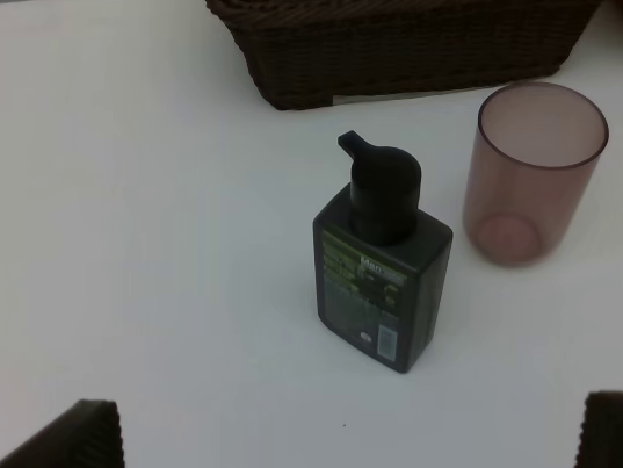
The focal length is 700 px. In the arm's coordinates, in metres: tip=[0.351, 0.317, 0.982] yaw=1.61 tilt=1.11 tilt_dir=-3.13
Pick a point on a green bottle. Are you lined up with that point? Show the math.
Green bottle: pixel (379, 272)
Spot straight below the gripper: below the image
Error right in the image: about 0.030 m
Error up in the image: about 0.149 m
Image right, in the arm's axes = (cos(yaw), sin(yaw)) = (cos(1.61), sin(1.61)) = (-0.039, 0.999)
Image up, in the arm's axes = (-sin(yaw), cos(yaw)) = (-0.999, -0.039)
Move = error right * image right + error up * image up = 0.030 * (-0.039, 0.999) + 0.149 * (-0.999, -0.039) = (-0.150, 0.024) m
New position = tip + move = (0.351, 0.317) + (-0.150, 0.024) = (0.201, 0.341) m
Distance to move = sqrt((-0.150)^2 + 0.024^2) = 0.152 m
Lined up (within 0.02 m)? 0.152 >= 0.02, so no
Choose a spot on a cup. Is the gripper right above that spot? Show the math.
Cup: pixel (533, 173)
Spot straight below the gripper: below the image
Error right in the image: about 0.110 m
Error up in the image: about 0.206 m
Image right, in the arm's axes = (cos(yaw), sin(yaw)) = (cos(1.61), sin(1.61)) = (-0.039, 0.999)
Image up, in the arm's axes = (-sin(yaw), cos(yaw)) = (-0.999, -0.039)
Move = error right * image right + error up * image up = 0.110 * (-0.039, 0.999) + 0.206 * (-0.999, -0.039) = (-0.210, 0.102) m
New position = tip + move = (0.351, 0.317) + (-0.210, 0.102) = (0.141, 0.419) m
Distance to move = sqrt((-0.210)^2 + 0.102^2) = 0.233 m
Lined up (within 0.02 m)? 0.233 >= 0.02, so no
